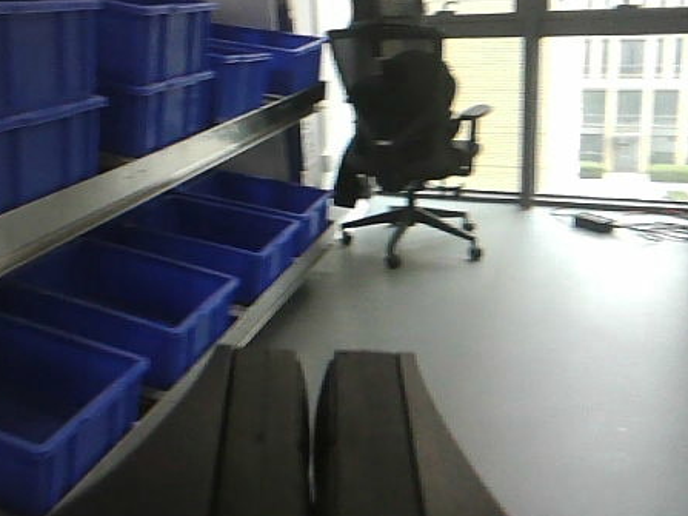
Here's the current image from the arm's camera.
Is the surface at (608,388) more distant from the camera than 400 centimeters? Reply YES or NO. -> NO
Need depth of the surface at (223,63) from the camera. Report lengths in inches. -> Its depth is about 72.0 inches.
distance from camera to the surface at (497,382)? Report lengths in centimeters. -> Roughly 208.5 centimeters.
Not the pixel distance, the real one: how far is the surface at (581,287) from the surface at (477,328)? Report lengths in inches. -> It's about 21.9 inches.
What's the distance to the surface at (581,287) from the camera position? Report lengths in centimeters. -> 276.0 centimeters.
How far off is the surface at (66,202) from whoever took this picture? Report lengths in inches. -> It's roughly 52.6 inches from the lens.
